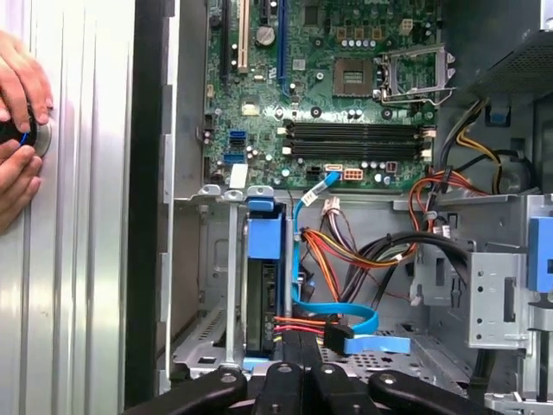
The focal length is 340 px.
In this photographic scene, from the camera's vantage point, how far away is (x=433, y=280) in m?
0.317

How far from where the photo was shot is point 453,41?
1.107 feet

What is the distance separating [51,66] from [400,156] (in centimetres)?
41.3

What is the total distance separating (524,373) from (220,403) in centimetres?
21.9

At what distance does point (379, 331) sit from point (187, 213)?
0.235 meters

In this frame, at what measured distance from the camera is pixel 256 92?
1.208 ft

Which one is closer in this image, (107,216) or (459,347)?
(459,347)

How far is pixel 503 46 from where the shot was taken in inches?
10.06

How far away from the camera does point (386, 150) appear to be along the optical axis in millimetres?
357

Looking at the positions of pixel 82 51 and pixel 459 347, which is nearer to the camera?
pixel 459 347

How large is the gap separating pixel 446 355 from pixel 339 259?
13.3 centimetres

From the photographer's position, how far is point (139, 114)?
0.703ft

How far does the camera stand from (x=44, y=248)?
39.7cm

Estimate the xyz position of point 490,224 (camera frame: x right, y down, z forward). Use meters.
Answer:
(0.160, 0.009, 0.253)

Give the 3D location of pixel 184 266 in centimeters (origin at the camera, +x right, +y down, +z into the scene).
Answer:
(-8.8, 5.2, 32.5)

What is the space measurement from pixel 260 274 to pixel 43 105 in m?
0.337

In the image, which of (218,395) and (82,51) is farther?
(82,51)

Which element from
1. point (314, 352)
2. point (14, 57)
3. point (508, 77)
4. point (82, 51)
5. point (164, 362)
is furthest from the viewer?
point (82, 51)

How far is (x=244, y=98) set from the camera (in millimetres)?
368

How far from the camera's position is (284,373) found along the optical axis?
109 mm

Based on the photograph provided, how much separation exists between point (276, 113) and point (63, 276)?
0.310 meters

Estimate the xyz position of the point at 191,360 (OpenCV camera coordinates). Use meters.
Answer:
(-0.060, 0.104, 0.238)

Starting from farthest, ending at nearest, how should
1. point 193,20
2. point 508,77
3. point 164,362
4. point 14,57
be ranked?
1. point 14,57
2. point 193,20
3. point 508,77
4. point 164,362
